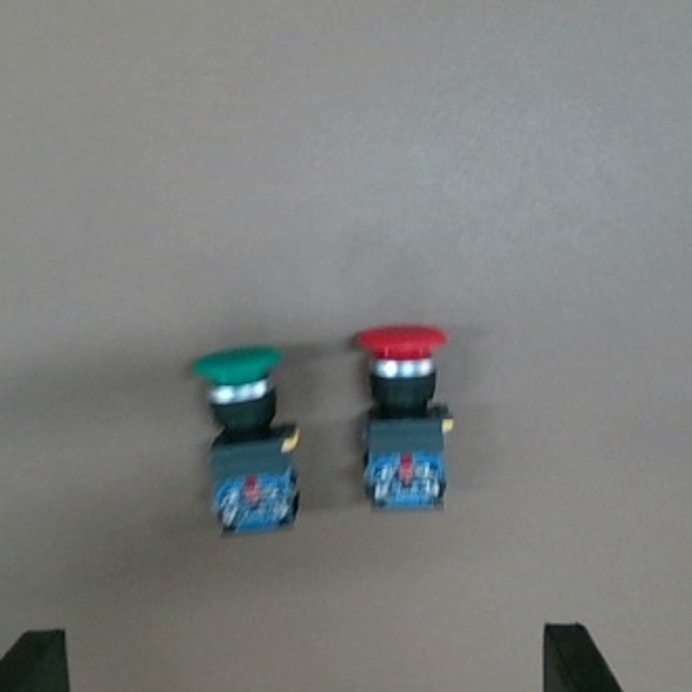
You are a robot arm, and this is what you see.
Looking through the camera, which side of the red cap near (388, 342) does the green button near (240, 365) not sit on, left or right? right
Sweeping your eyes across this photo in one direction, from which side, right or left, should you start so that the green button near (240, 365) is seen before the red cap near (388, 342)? left
